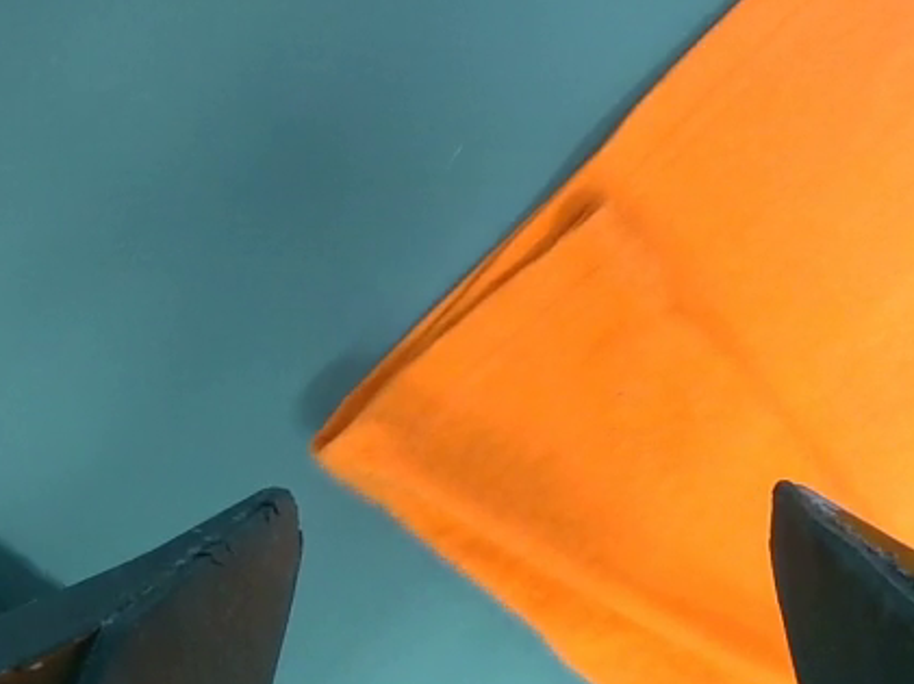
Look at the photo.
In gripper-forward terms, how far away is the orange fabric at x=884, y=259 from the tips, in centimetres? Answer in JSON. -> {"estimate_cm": 14.3}
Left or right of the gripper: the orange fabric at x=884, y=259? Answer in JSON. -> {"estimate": "right"}
